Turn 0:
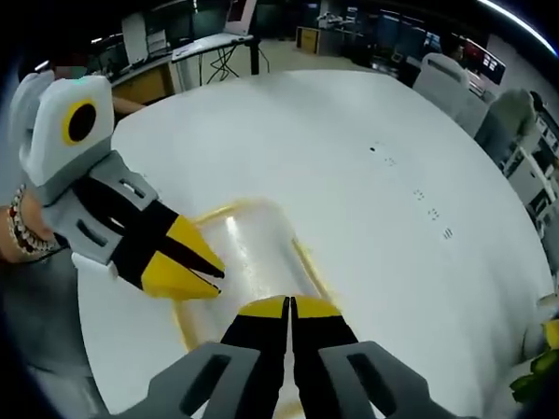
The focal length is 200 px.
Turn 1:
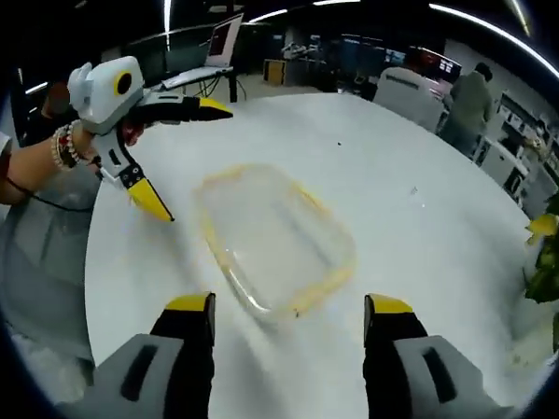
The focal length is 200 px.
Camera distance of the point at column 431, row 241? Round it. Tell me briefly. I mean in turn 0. About 23 cm from the camera.
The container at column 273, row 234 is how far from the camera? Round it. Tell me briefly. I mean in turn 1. Close to 26 cm.
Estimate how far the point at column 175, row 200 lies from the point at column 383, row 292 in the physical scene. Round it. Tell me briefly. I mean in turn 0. Roughly 31 cm in a straight line.
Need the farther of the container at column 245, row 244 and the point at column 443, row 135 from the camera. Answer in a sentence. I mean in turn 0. The point at column 443, row 135 is deeper.
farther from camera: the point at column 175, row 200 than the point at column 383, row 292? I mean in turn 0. yep
